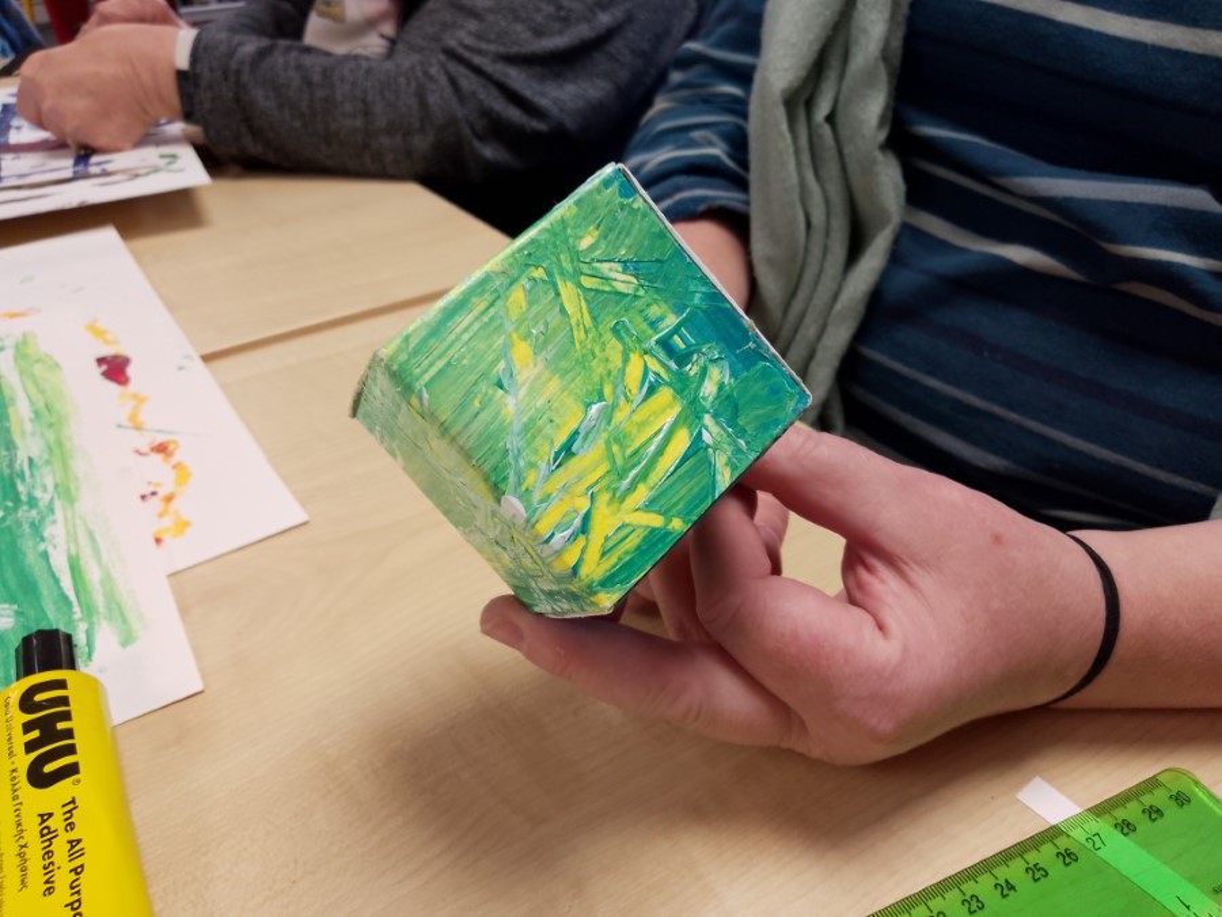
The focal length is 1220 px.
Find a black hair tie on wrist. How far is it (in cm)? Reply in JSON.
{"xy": [1107, 621], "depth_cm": 31.3}
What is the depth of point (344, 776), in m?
0.309
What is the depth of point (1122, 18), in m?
0.388
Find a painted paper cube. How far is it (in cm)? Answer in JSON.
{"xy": [581, 398], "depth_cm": 26.0}
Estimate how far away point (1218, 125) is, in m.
0.379
